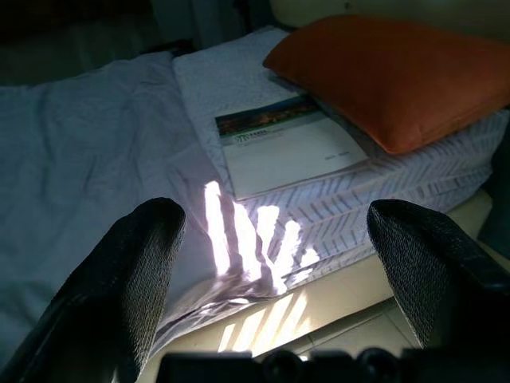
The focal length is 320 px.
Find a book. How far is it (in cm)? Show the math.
Position in the image: (282, 144)
Endpoints: (226, 159), (342, 128)
Size in the image = √((342 − 226)² + (159 − 128)²) = 120 px
Real size ≈ 20.2 cm
Distance = focal length × real size ÷ size in the image = 320 × 20.2 ÷ 120 = 53.9 cm
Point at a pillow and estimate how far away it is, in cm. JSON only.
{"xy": [411, 83], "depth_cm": 43.0}
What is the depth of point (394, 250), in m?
0.087
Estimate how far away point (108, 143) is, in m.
0.631
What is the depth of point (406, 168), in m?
0.494
